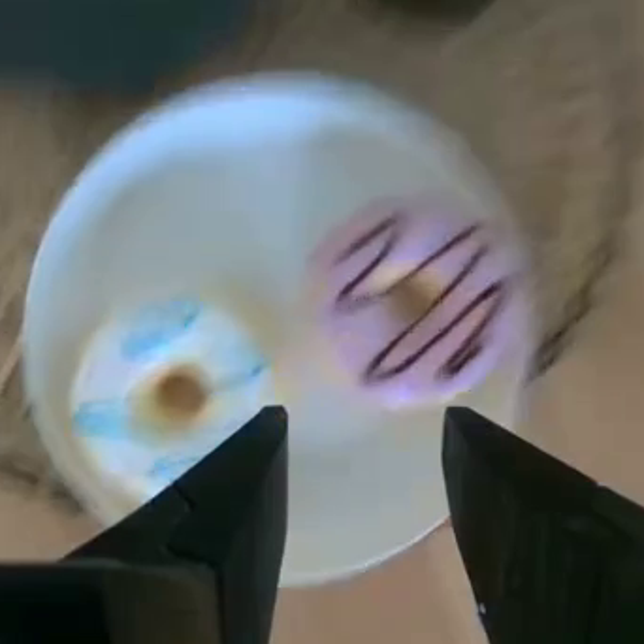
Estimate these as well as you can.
Q: Which side of the white plate seen at (200, 208) would you tap to send it toward the middle of the picture, left or right?
A: Left.
Q: Which half of the photo, left or right, would you crop off to keep the part of the white plate seen at (200, 208)?
A: Right.
